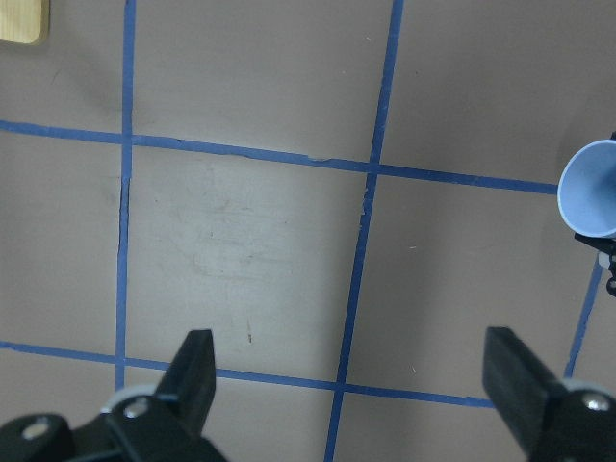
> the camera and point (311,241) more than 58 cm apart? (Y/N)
N
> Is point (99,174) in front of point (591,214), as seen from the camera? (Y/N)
N
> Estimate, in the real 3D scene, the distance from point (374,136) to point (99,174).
26.8 cm
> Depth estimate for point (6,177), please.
43.9 cm
